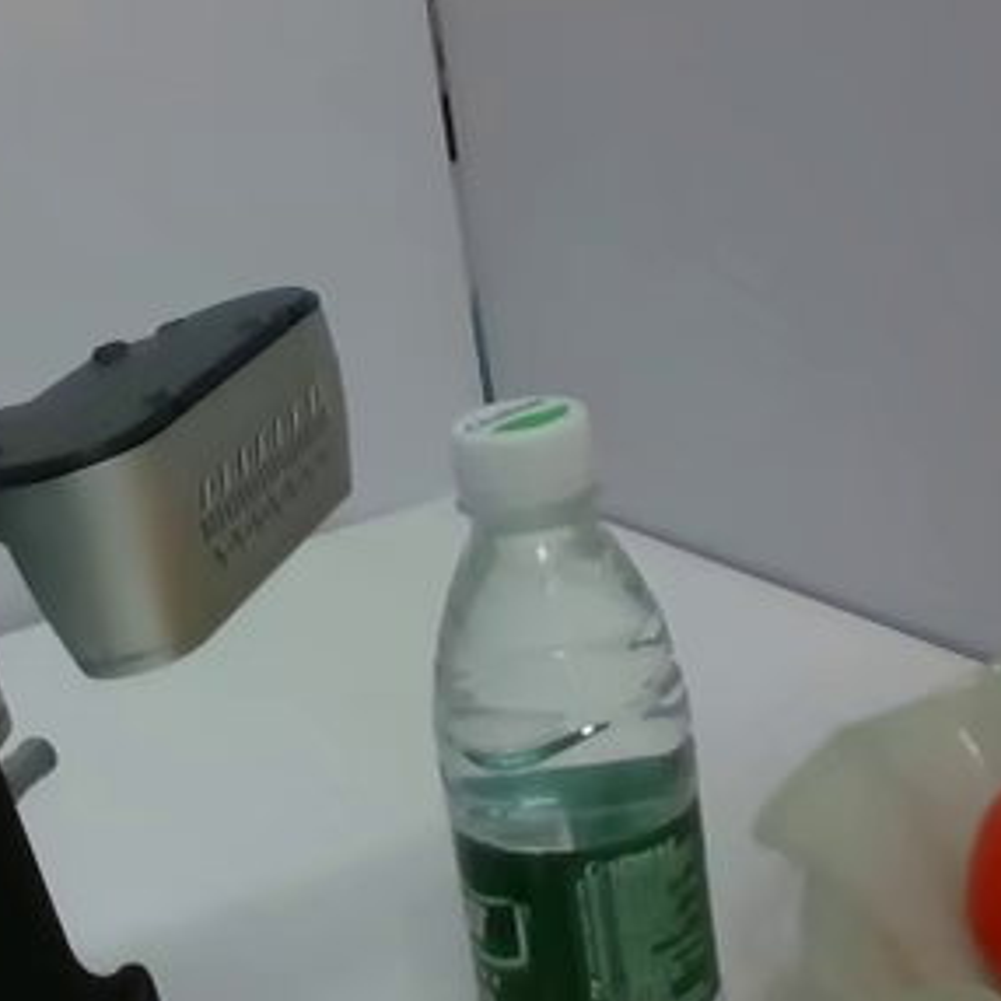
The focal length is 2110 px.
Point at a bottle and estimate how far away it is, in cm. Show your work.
Location: (579, 845)
Endpoints: (444, 784), (693, 746)
Apparent size = √((693 − 444)² + (784 − 746)²) = 252 px
Physical size ≈ 5.7 cm
Distance from the camera = focal length × physical size / apparent size = 2110 × 5.7 / 252 = 47.7 cm
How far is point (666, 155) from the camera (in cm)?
80.8
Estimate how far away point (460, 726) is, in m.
0.489
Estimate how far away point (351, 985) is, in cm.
60.6
